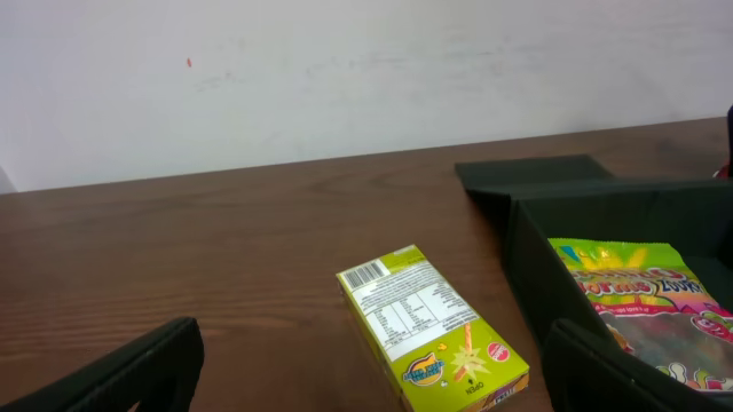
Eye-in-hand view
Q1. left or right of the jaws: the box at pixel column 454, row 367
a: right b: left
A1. a

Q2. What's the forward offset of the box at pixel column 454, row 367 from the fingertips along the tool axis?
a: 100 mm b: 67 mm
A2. a

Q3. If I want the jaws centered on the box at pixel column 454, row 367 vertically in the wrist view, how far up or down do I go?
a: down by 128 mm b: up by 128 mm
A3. a

